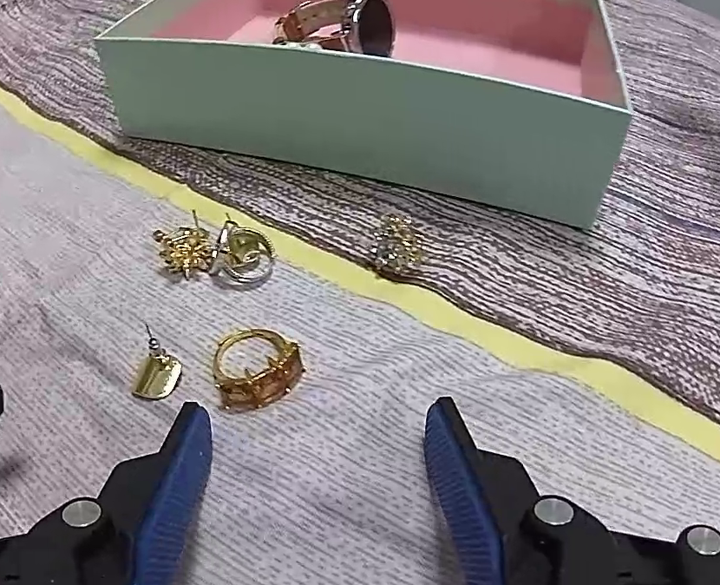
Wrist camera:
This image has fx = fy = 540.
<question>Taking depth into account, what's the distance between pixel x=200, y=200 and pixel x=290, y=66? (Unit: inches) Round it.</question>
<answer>2 in</answer>
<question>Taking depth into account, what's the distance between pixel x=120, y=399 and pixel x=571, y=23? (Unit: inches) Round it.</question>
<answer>11 in</answer>
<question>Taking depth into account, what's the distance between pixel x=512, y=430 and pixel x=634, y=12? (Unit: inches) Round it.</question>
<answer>14 in</answer>
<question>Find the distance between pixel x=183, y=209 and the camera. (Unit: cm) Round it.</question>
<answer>18 cm</answer>
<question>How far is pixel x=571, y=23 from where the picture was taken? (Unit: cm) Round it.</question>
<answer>24 cm</answer>
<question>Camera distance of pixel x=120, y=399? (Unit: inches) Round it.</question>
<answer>5 in</answer>
